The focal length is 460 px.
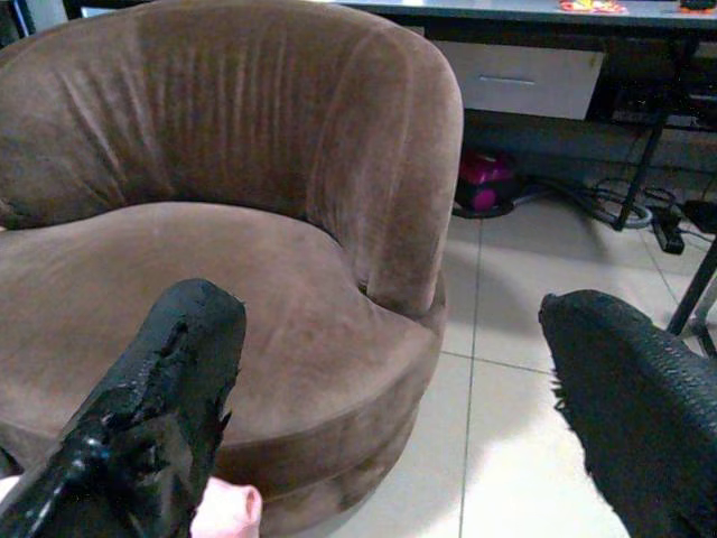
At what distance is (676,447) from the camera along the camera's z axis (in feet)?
0.211

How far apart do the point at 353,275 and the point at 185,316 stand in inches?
23.04

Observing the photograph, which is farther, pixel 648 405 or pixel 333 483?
pixel 333 483

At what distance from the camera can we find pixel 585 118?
1441 millimetres

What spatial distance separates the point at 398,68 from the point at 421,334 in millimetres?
370

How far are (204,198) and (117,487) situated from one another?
2.881ft

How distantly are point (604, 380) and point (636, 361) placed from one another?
1.0 cm

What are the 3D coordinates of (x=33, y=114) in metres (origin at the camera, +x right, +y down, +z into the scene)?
(-0.532, -0.245, 0.739)

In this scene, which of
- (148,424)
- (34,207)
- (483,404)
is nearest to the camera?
(148,424)

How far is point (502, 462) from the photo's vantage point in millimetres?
847

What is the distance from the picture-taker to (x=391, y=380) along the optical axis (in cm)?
55.8

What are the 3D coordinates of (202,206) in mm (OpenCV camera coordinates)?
(-295, -110, 852)

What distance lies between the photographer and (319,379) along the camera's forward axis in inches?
20.50

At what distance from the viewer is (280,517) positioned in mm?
597

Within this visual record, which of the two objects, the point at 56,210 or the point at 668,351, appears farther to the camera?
the point at 56,210

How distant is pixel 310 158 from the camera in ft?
2.528

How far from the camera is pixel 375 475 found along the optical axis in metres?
0.724

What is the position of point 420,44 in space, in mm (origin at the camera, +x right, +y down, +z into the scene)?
(91, -330, 678)

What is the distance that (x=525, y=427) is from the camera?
91.4 centimetres

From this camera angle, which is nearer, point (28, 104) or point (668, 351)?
point (668, 351)

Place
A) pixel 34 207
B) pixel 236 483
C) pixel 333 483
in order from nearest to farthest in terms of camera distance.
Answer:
pixel 236 483, pixel 333 483, pixel 34 207

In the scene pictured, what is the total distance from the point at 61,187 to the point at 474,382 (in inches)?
35.13

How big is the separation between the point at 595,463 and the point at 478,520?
30.40 inches
